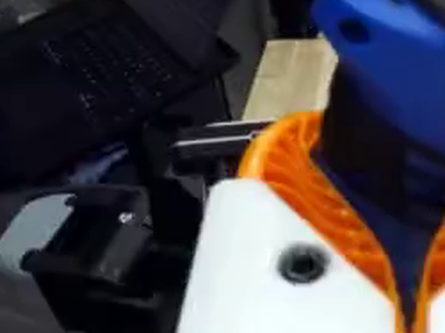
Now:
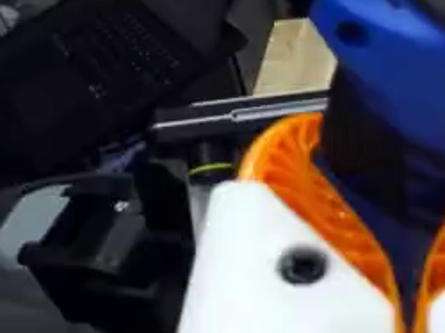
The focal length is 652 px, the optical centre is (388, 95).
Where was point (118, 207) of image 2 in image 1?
[122, 218]
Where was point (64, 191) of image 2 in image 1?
[68, 200]
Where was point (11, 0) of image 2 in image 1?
out of view
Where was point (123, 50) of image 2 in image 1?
[115, 61]
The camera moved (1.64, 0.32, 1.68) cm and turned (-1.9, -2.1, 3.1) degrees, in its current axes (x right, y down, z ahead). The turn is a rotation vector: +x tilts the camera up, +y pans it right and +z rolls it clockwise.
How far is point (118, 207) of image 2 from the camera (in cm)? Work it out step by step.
In image 1: (122, 218)
Lens distortion: small
With the camera's turn undone = (122, 218) rotated by (1.9, 2.1, -3.1) degrees = (157, 207)
Parallax in x = 157 − 118 = 39 px
Pixels from centre = 157 − 388 = -231 px
Depth = (focal length × move right − pixels from centre × move ahead) ÷ parallax = (652 × 1.64 − (-231) × 1.68) ÷ 39 = (1069.28 − (-388.08)) ÷ 39 = 1457.36 ÷ 39 = 37.4 cm
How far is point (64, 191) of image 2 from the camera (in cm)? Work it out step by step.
In image 1: (68, 200)
Lens distortion: small
With the camera's turn undone = (68, 200) rotated by (1.9, 2.1, -3.1) degrees = (104, 192)
Parallax in x = 104 − 64 = 40 px
Pixels from centre = 104 − 388 = -284 px
Depth = (focal length × move right − pixels from centre × move ahead) ÷ parallax = (652 × 1.64 − (-284) × 1.68) ÷ 40 = (1069.28 − (-477.12)) ÷ 40 = 1546.4 ÷ 40 = 38.7 cm
